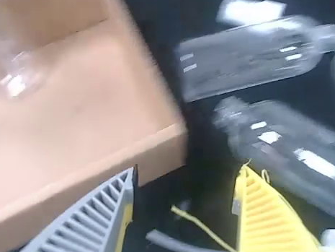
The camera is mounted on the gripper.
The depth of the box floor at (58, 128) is 0.26 metres.
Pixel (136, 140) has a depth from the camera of 0.25 metres.
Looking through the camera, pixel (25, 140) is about 0.25 metres away.
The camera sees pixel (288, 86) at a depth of 0.26 metres.
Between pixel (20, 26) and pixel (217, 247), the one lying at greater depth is pixel (20, 26).
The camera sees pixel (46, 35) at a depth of 0.29 metres.
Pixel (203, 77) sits 0.27 metres from the camera.
